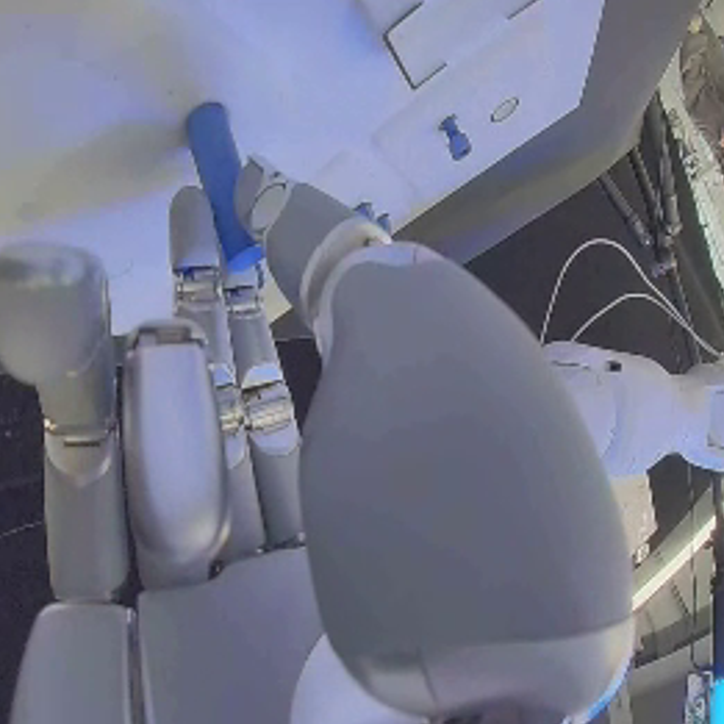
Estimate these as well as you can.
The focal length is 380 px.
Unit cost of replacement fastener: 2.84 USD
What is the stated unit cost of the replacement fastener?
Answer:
2.84 USD
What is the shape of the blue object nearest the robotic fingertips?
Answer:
Cylindrical
Work out how far the surface at (201, 128) is from the small blue peg seen at (220, 176). I need it in inches. Return JSON.
Answer:
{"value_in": 0.7}
Find the distance between the surface at (511, 267) and the camera. I need it in inches. Return JSON.
Answer:
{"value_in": 28.3}
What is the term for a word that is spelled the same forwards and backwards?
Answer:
A palindrome
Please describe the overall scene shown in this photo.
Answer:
A grey robotic hand reaches towards a pale surface, with its fingers close to a blue object. Other small blue items lie on the surface further away. Thin white cables and dark equipment are visible in the background on the right.
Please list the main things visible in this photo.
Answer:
Robotic hand, blue cylinder, white surface, cables
